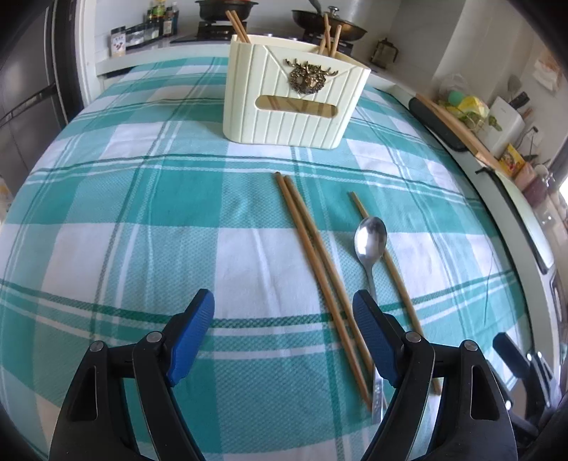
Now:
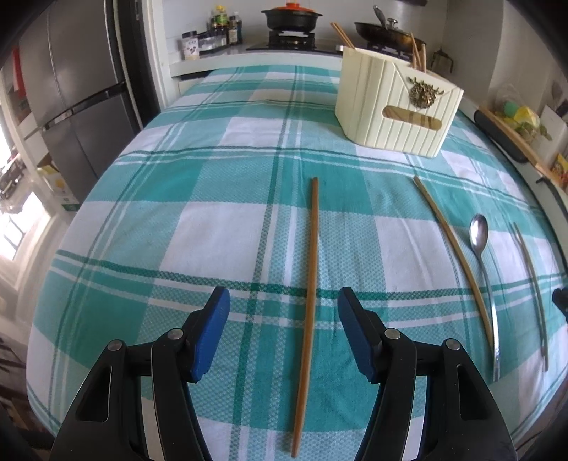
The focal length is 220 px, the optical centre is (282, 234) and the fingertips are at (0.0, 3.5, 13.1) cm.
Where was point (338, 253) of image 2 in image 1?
[167, 273]
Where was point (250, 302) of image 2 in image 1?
[91, 321]
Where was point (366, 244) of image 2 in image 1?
[199, 263]
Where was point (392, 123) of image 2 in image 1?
[269, 115]
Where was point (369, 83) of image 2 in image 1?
[237, 71]
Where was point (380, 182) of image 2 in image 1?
[242, 185]
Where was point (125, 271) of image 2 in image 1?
[24, 292]
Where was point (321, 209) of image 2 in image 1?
[162, 225]
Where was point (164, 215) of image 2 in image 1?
[47, 238]
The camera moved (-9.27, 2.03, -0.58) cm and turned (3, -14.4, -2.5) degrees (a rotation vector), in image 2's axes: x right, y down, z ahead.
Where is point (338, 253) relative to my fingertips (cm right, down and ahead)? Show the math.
In image 1: (167, 273)
Lens distortion: too large to triangulate
Estimated depth ≈ 16.8 cm
Right of the camera = (x - centre x) · depth / focal length = (338 - 282) · 16.8 / 220 = 4.3 cm
Down from the camera = (y - centre y) · depth / focal length = (253 - 234) · 16.8 / 220 = 1.5 cm
Offset = (right, down, depth) - fingertips = (4.3, 1.5, 16.8) - (0.0, 3.5, 13.1) = (4.3, -2.0, 3.7) cm
Would the fingertips close on that exact spot? no
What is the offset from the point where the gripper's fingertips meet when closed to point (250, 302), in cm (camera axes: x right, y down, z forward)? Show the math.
In image 1: (91, 321)
Lens distortion: too large to triangulate
Estimated depth ≈ 14.3 cm
Right of the camera ≈ -2.2 cm
Down from the camera ≈ 4.6 cm
Offset = (right, down, depth) - fingertips = (-2.2, 4.6, 14.3) - (0.0, 3.5, 13.1) = (-2.2, 1.1, 1.2) cm
Would the fingertips close on that exact spot? maybe
